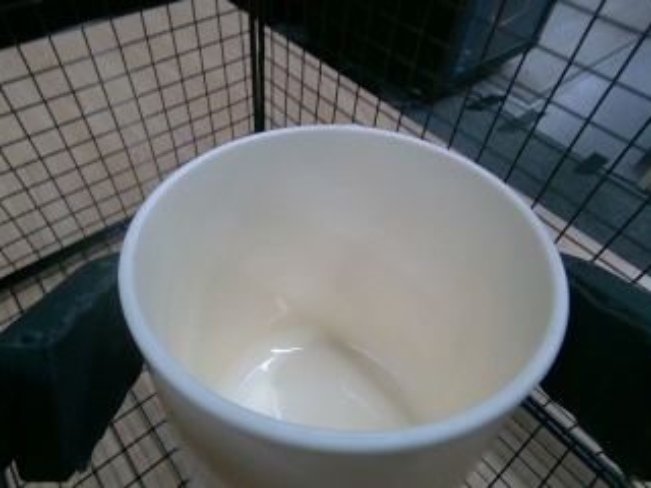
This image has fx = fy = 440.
How far away from the viewer does the spot at 147,399 sit?
A. 26.8cm
B. 19.0cm

B. 19.0cm

What's the depth of the spot at 151,442 in this frame?
A. 3.8cm
B. 18.1cm
C. 1.7cm
D. 8.3cm

B. 18.1cm

Taking depth into account, what's the distance between the spot at 147,399 and the spot at 536,393?
A. 35.7cm
B. 17.5cm

B. 17.5cm

How far is the spot at 501,448 from where the picture was taken?
A. 19.4cm
B. 10.6cm
C. 3.1cm
D. 5.8cm

A. 19.4cm

What's the z-distance of the spot at 94,100 from the camera?
A. 73.7cm
B. 161.3cm
C. 33.7cm

C. 33.7cm

does the camera sit more than 20cm from the spot at 289,104
A. No
B. Yes

B. Yes

